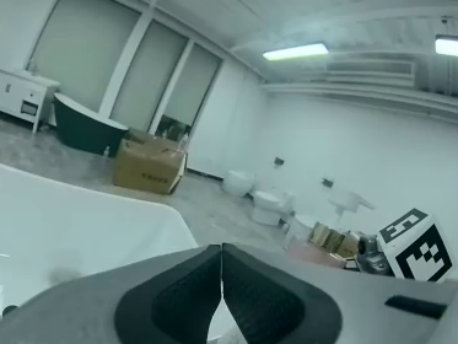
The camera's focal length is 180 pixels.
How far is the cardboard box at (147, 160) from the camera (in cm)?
229.1
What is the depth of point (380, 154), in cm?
228.9
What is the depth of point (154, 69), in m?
3.444
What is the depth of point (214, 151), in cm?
433.7
